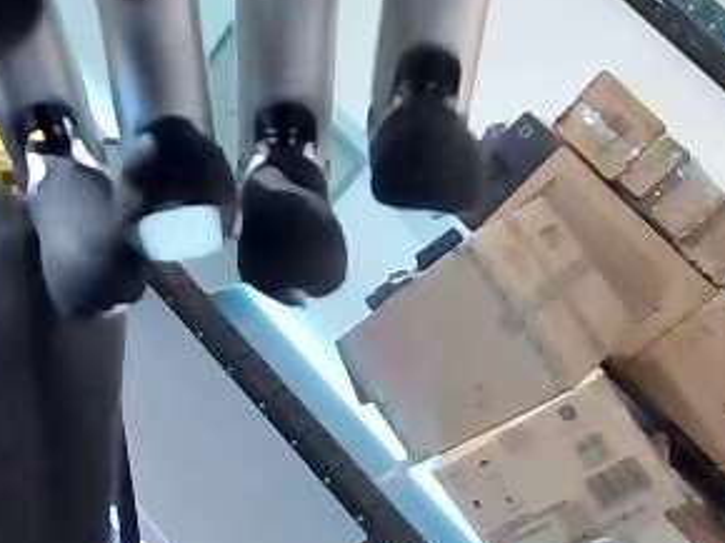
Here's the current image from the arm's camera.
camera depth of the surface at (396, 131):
12 cm.
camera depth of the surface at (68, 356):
13 cm.
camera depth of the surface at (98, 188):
10 cm.
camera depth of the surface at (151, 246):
10 cm.
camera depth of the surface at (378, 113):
12 cm.
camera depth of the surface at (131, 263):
10 cm.
